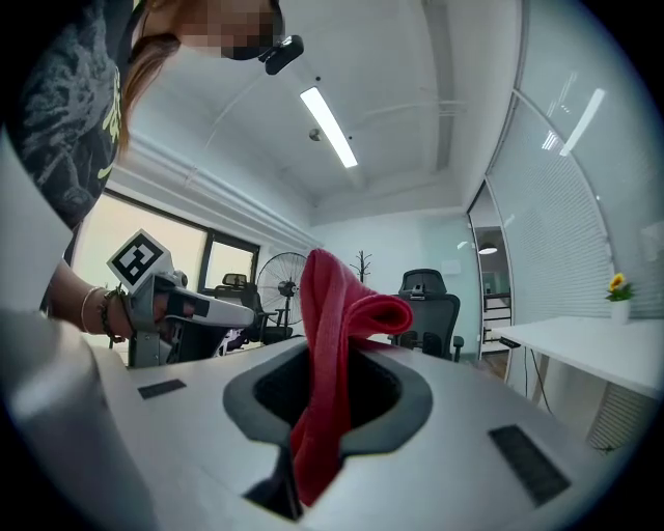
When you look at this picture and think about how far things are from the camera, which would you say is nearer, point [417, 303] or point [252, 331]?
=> point [417, 303]
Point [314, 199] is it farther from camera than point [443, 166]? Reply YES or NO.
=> YES
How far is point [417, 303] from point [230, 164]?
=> 9.7 ft
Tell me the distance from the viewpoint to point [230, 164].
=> 6.3 ft
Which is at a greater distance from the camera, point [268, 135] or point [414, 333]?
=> point [268, 135]
